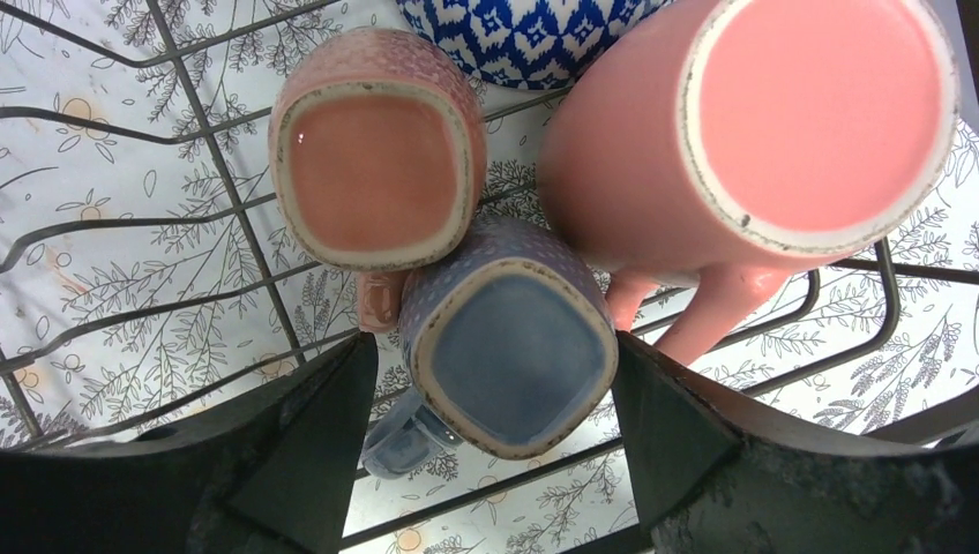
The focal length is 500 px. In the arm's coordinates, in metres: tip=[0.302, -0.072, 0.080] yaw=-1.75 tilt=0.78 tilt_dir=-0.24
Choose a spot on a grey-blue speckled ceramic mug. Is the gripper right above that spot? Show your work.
Grey-blue speckled ceramic mug: at (509, 347)
Spot straight below the gripper: (491, 343)
Offset right in the picture ≈ 0.003 m
Offset up in the picture ≈ 0.008 m
Picture right, in the arm's axes = (cos(yaw), sin(yaw)) = (cos(-1.75), sin(-1.75)) = (-0.178, -0.984)
Picture up, in the arm's axes = (-sin(yaw), cos(yaw)) = (0.984, -0.178)
Move = offset right × picture right + offset up × picture up = 0.003 × (-0.178, -0.984) + 0.008 × (0.984, -0.178) = (0.007, -0.004) m
New position = tip + move = (0.302, -0.072) + (0.007, -0.004) = (0.309, -0.076) m
Length of the move = √(0.007² + (-0.004)²) = 0.008 m
Lined up (within 0.02 m)? 0.008 < 0.02, so yes
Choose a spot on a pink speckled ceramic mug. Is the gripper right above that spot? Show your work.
Pink speckled ceramic mug: at (380, 162)
Spot straight below the gripper: (491, 343)
Offset right in the picture ≈ -0.025 m
Offset up in the picture ≈ 0.048 m
Picture right, in the arm's axes = (cos(yaw), sin(yaw)) = (cos(-1.75), sin(-1.75)) = (-0.178, -0.984)
Picture up, in the arm's axes = (-sin(yaw), cos(yaw)) = (0.984, -0.178)
Move = offset right × picture right + offset up × picture up = -0.025 × (-0.178, -0.984) + 0.048 × (0.984, -0.178) = (0.052, 0.016) m
New position = tip + move = (0.302, -0.072) + (0.052, 0.016) = (0.354, -0.056) m
Length of the move = √(0.052² + 0.016²) = 0.054 m
Lined up (within 0.02 m)? 0.054 ≥ 0.02, so no
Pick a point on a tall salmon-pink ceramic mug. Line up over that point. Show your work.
Tall salmon-pink ceramic mug: at (785, 128)
Spot straight below the gripper: (491, 343)
Offset right in the picture ≈ 0.055 m
Offset up in the picture ≈ 0.053 m
Picture right, in the arm's axes = (cos(yaw), sin(yaw)) = (cos(-1.75), sin(-1.75)) = (-0.178, -0.984)
Picture up, in the arm's axes = (-sin(yaw), cos(yaw)) = (0.984, -0.178)
Move = offset right × picture right + offset up × picture up = 0.055 × (-0.178, -0.984) + 0.053 × (0.984, -0.178) = (0.042, -0.064) m
New position = tip + move = (0.302, -0.072) + (0.042, -0.064) = (0.344, -0.136) m
Length of the move = √(0.042² + (-0.064)²) = 0.077 m
Lined up to begin with (within 0.02 m)? 0.077 ≥ 0.02, so no
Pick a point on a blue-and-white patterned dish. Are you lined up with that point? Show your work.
Blue-and-white patterned dish: at (532, 35)
Spot straight below the gripper: (491, 343)
Offset right in the picture ≈ 0.015 m
Offset up in the picture ≈ 0.097 m
Picture right, in the arm's axes = (cos(yaw), sin(yaw)) = (cos(-1.75), sin(-1.75)) = (-0.178, -0.984)
Picture up, in the arm's axes = (-sin(yaw), cos(yaw)) = (0.984, -0.178)
Move = offset right × picture right + offset up × picture up = 0.015 × (-0.178, -0.984) + 0.097 × (0.984, -0.178) = (0.093, -0.032) m
New position = tip + move = (0.302, -0.072) + (0.093, -0.032) = (0.395, -0.104) m
Length of the move = √(0.093² + (-0.032)²) = 0.098 m
Lined up (within 0.02 m)? 0.098 ≥ 0.02, so no
